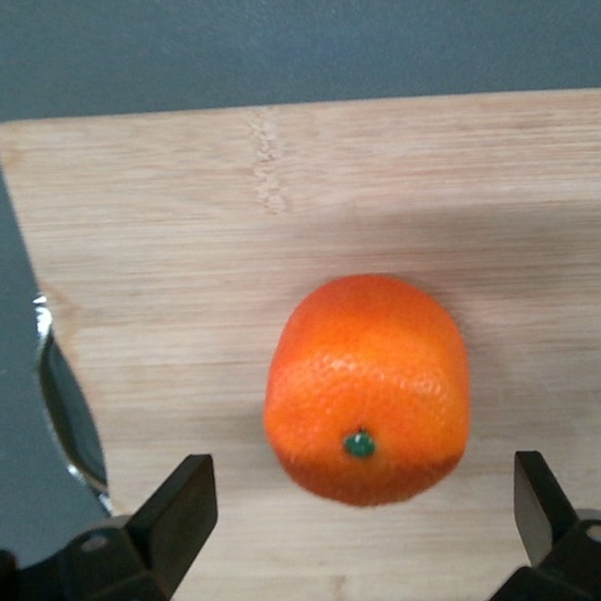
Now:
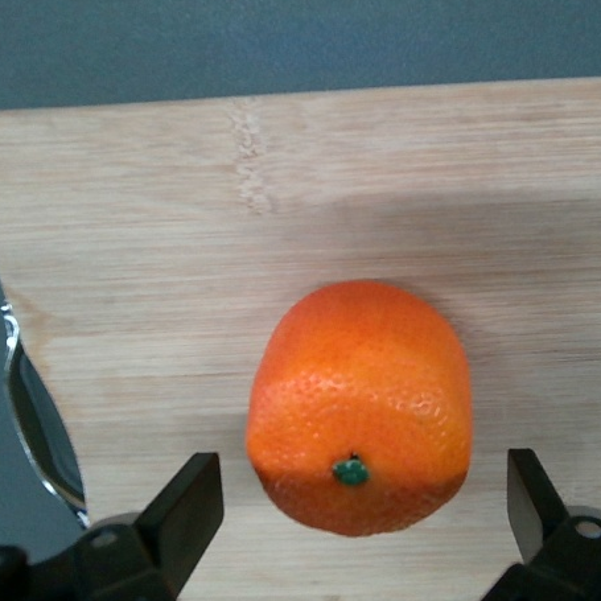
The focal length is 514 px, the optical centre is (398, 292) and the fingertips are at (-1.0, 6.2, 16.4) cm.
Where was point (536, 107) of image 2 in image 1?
[528, 116]
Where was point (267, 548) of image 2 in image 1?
[277, 529]
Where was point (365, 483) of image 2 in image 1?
[373, 455]
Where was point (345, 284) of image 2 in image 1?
[354, 277]
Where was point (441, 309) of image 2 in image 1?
[442, 302]
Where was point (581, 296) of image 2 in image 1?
[571, 290]
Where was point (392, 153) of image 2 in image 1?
[397, 158]
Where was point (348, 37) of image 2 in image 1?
[356, 52]
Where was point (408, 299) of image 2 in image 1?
[412, 290]
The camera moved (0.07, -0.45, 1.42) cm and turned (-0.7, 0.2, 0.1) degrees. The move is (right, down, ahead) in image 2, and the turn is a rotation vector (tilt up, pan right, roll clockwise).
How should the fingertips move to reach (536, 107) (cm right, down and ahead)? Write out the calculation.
Match in image 1: (528, 116)
Lens distortion: small
With the camera's turn undone = (528, 116) rotated by (0.7, -0.2, -0.1) degrees = (526, 109)
Shift in x = 526 - 536 = -10 px
Pixels from centre = 526 - 398 = 128 px
Depth = (focal length * move right - pixels from centre * move ahead) / shift = (514 * 0.07 - 128 * 1.42) / (-10) = (35.98 - 181.76) / (-10) = -145.78 / (-10) = 14.6 cm
Right of the camera = (x - centre x) * depth / focal length = (536 - 398) * 14.6 / 514 = 3.9 cm
Down from the camera = (y - centre y) * depth / focal length = (107 - 292) * 14.6 / 514 = -5.3 cm
From the fingertips = (right, down, depth) - fingertips = (3.9, -5.3, 14.6) - (-1.0, 6.2, 16.4) = (4.9, -11.5, -1.8) cm
Between the fingers? no
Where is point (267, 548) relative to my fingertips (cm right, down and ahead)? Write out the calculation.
Match in image 1: (277, 529)
Lens distortion: small
With the camera's turn undone = (277, 529) rotated by (0.7, -0.2, -0.1) degrees = (276, 522)
Shift in y = 522 - 548 = -26 px
Pixels from centre = 522 - 292 = 230 px
Depth = (focal length * move down - pixels from centre * move ahead) / shift = (514 * (-0.45) - 230 * 1.42) / (-26) = (-231.3 - 326.6) / (-26) = -557.9 / (-26) = 21.5 cm
Right of the camera: about -5.6 cm
Down from the camera: about 10.8 cm
From the fingertips = (right, down, depth) - fingertips = (-5.6, 10.8, 21.5) - (-1.0, 6.2, 16.4) = (-4.6, 4.6, 5.1) cm
Between the fingers? no
